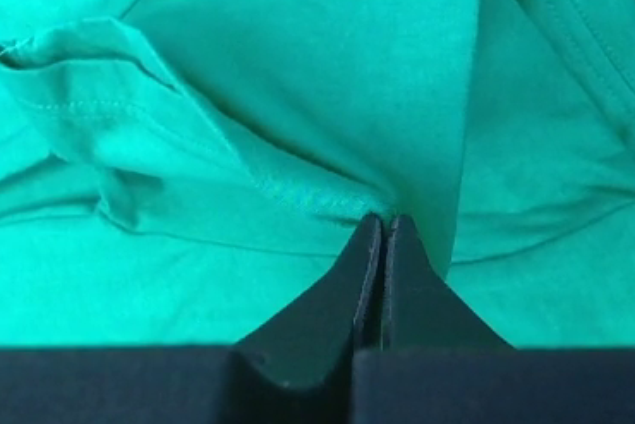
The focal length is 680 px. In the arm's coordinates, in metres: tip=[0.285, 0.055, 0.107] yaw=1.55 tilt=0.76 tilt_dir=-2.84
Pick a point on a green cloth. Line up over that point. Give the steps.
Green cloth: at (294, 9)
Going straight down, the gripper lands at: (470, 161)
Offset right in the picture ≈ -0.061 m
Offset up in the picture ≈ 0.053 m
Picture right, in the arm's axes = (cos(yaw), sin(yaw)) = (cos(1.55), sin(1.55)) = (0.021, 1.000)
Picture up, in the arm's axes = (-sin(yaw), cos(yaw)) = (-1.000, 0.021)
Move = offset right × picture right + offset up × picture up = -0.061 × (0.021, 1.000) + 0.053 × (-1.000, 0.021) = (-0.054, -0.060) m
Goal = tip + move = (0.285, 0.055) + (-0.054, -0.060) = (0.231, -0.005) m
Length of the move = √((-0.054)² + (-0.060)²) = 0.081 m
Already lined up (within 0.02 m)? 0.081 ≥ 0.02, so no
